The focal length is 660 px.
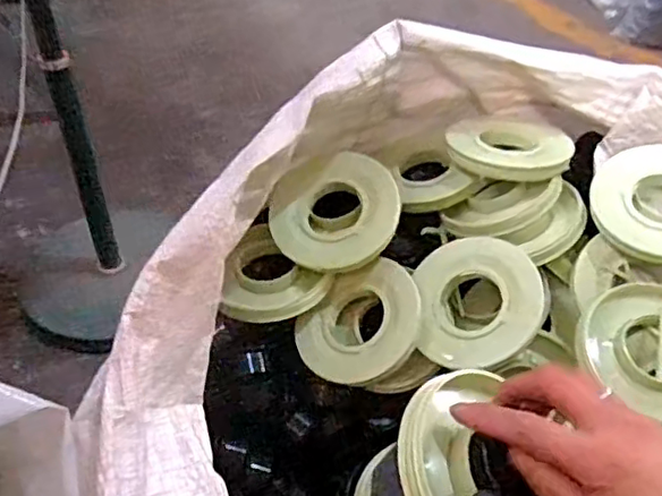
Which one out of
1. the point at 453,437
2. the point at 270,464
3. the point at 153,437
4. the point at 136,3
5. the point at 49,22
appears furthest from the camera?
the point at 136,3

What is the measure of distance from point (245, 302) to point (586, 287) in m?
0.33

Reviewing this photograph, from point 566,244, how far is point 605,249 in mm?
38

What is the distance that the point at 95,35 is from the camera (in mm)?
2010

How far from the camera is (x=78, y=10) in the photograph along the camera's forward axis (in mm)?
1959

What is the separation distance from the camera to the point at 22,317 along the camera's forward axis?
1.14 m

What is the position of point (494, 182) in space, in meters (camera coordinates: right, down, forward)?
(0.175, -0.070, 0.704)

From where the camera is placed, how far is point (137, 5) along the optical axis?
81.72 inches

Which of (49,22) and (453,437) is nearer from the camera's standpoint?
(453,437)

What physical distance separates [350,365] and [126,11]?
5.838ft

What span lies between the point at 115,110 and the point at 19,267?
697 mm

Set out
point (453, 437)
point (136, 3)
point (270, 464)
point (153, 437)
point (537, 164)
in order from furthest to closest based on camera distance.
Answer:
1. point (136, 3)
2. point (537, 164)
3. point (270, 464)
4. point (153, 437)
5. point (453, 437)

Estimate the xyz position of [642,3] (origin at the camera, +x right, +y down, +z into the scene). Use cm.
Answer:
(100.8, -79.1, 213.5)

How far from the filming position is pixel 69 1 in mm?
1936

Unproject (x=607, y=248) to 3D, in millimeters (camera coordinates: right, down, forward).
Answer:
(269, 1, 642)

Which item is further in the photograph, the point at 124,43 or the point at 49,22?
the point at 124,43

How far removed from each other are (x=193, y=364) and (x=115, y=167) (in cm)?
96.7

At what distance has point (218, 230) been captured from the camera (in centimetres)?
51.5

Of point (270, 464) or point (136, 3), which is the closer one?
point (270, 464)

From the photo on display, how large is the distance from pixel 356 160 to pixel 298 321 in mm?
173

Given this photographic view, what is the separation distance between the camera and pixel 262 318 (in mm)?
651

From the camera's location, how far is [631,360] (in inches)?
22.53

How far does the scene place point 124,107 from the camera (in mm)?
1821
